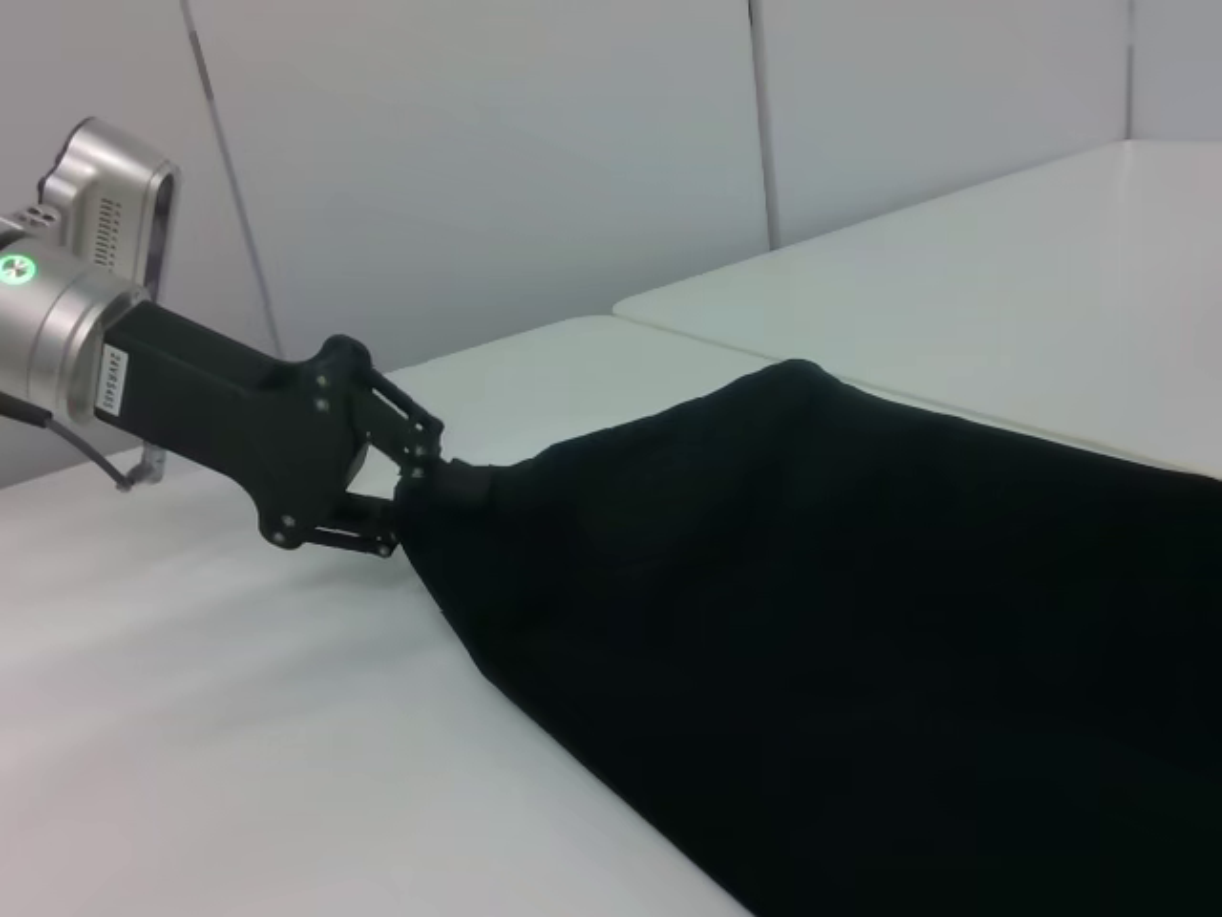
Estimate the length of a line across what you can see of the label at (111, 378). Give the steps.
Real span ≈ 2.4 cm
Endpoints: (107, 410), (116, 350)
Span in pixels = √((116 − 107)² + (410 − 350)²) = 61 px
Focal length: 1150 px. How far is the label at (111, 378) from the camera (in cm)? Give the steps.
Depth = focal length × real span ÷ span in pixels = 1150 × 2.4 ÷ 61 = 45.2 cm
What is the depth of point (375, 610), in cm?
47.2
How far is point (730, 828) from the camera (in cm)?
31.6
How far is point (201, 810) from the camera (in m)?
0.366
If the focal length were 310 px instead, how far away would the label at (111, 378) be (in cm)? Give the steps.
Depth = focal length × real span ÷ span in pixels = 310 × 2.4 ÷ 61 = 12.2 cm
